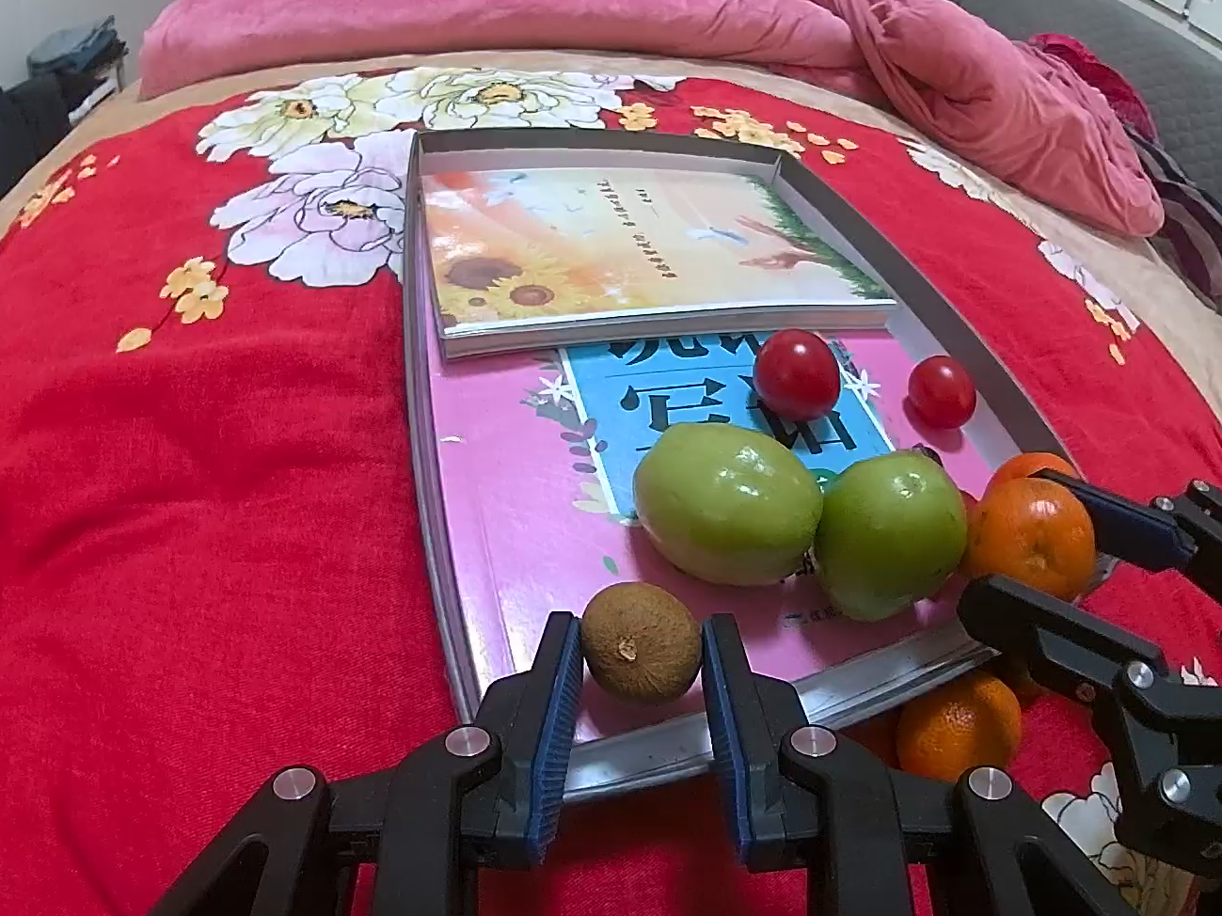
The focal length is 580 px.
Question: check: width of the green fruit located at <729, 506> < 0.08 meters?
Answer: yep

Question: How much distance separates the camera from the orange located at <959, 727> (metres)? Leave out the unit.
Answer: 0.126

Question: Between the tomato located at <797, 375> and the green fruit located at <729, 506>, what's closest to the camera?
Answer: green fruit

